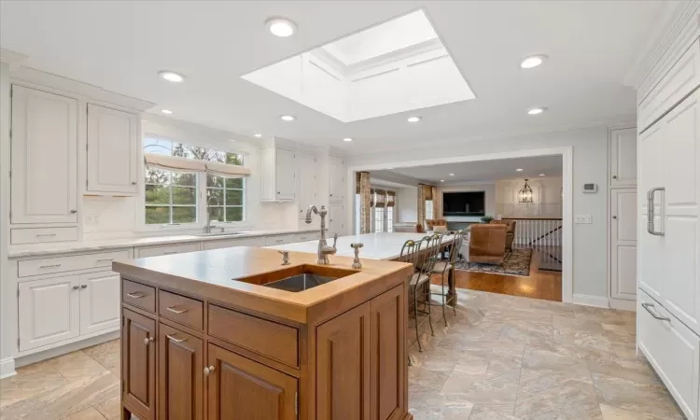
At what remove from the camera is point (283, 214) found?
17.7 feet

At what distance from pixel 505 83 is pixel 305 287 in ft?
7.78

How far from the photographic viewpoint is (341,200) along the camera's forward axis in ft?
19.4

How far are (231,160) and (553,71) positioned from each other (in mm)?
4040

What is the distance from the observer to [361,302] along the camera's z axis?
4.12 feet

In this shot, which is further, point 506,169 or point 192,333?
point 506,169

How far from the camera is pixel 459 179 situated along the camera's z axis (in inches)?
452

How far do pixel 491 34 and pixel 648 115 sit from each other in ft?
4.51

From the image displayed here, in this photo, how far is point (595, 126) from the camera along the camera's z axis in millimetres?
3943

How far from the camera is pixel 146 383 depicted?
1573 millimetres

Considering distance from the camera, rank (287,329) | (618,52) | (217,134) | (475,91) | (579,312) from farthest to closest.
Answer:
(217,134) > (579,312) > (475,91) > (618,52) > (287,329)

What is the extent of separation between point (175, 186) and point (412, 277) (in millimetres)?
3142

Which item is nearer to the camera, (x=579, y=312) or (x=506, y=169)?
(x=579, y=312)

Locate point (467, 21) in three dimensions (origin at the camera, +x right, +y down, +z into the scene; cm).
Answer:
(67, -108, 187)

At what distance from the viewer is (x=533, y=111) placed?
3523 mm

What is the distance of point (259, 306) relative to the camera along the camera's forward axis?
3.53 feet

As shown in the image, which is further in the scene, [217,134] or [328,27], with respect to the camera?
[217,134]

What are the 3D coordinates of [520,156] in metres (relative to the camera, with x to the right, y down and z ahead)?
(2.36, -0.74, 4.51)

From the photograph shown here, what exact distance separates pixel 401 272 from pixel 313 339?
2.14ft

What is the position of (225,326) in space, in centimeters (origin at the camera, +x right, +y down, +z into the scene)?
(-46, 43, 121)

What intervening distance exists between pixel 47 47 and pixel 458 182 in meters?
11.9

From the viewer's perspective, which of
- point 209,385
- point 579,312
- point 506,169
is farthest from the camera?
point 506,169

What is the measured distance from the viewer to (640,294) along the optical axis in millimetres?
2465
